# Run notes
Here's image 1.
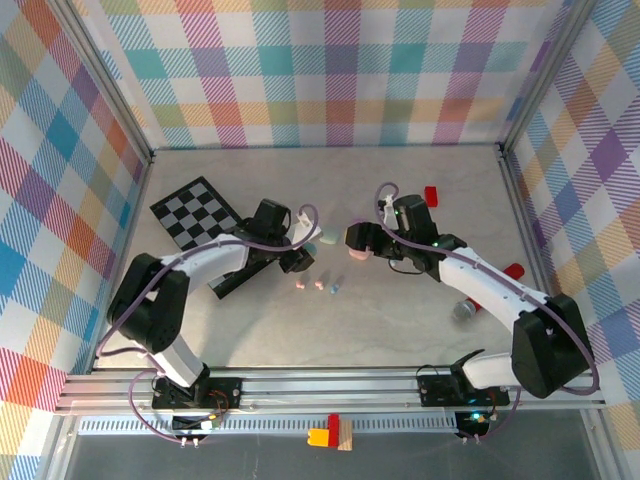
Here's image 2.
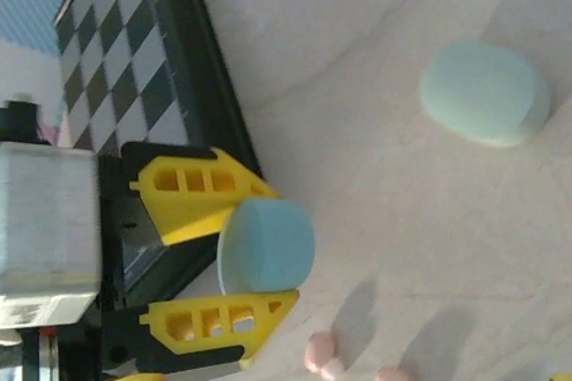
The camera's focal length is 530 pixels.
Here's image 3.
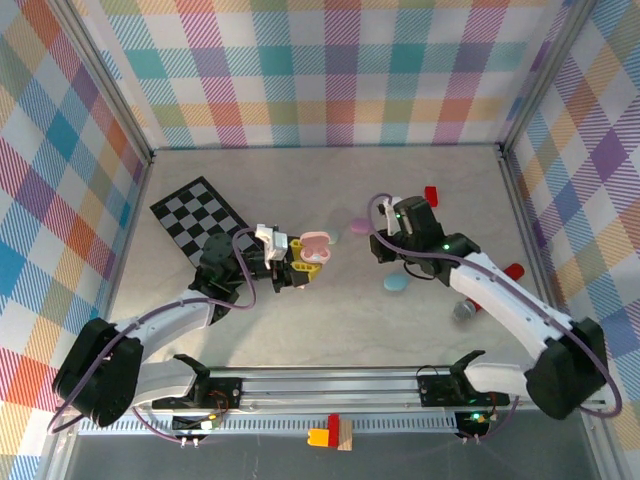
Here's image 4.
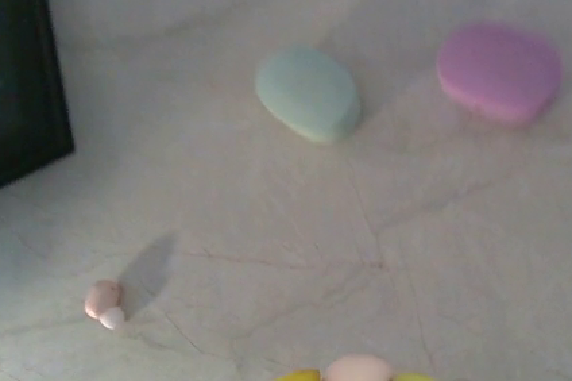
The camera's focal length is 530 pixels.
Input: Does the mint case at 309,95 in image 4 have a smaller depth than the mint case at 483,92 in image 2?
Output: Nope
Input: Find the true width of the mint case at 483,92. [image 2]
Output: 4cm
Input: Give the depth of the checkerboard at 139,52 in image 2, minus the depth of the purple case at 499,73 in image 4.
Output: 17cm
